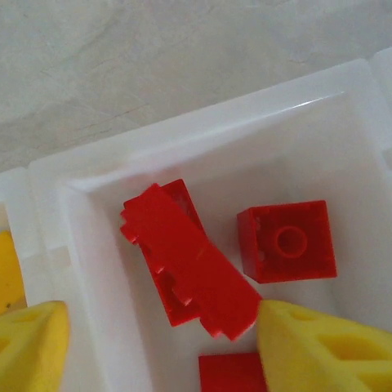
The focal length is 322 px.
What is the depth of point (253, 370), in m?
0.153
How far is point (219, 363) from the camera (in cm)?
16.0
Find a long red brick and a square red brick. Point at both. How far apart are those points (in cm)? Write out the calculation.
Long red brick: at (190, 261), depth ≈ 12.1 cm
Square red brick: at (287, 241), depth ≈ 13.9 cm
Difference in the image plane ≈ 4.5 cm
Depth difference = 13.9 − 12.1 = 1.8 cm
Distance = √(difference in the image plane² + depth difference²) = √(4.5² + 1.8²) = 4.8 cm
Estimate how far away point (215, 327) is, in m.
0.118
